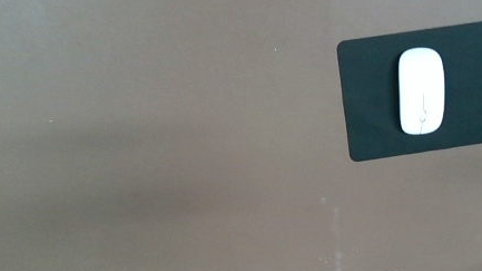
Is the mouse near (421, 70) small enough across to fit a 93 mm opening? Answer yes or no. yes
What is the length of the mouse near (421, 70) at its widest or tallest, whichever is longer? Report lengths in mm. 115 mm
